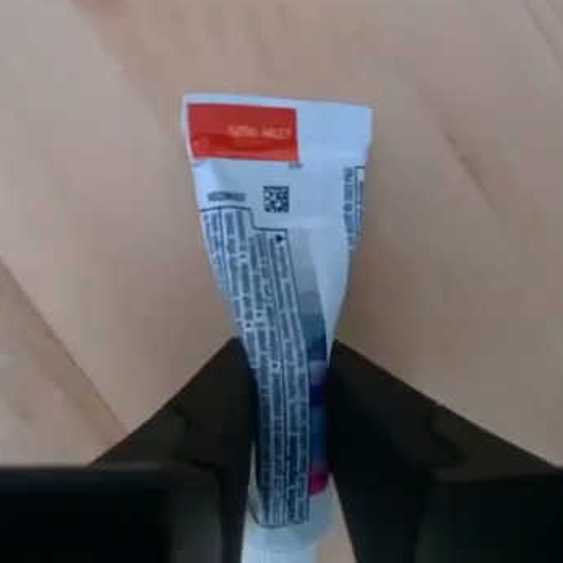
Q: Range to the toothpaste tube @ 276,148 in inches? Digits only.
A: 3.7
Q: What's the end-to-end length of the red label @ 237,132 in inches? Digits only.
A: 0.8
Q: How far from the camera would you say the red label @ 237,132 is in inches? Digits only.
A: 3.7
